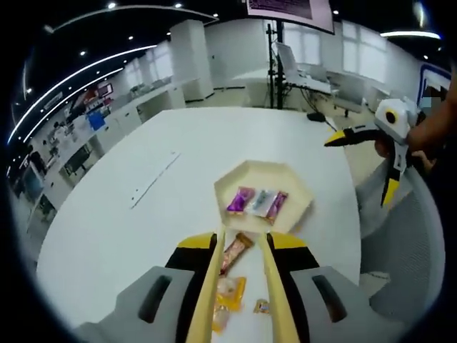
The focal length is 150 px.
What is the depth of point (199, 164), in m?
0.462
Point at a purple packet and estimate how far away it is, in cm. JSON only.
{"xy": [245, 193], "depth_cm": 33.0}
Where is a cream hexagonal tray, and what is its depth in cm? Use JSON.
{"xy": [255, 174], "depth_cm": 39.6}
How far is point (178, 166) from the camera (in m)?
0.470
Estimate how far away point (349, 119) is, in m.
2.308
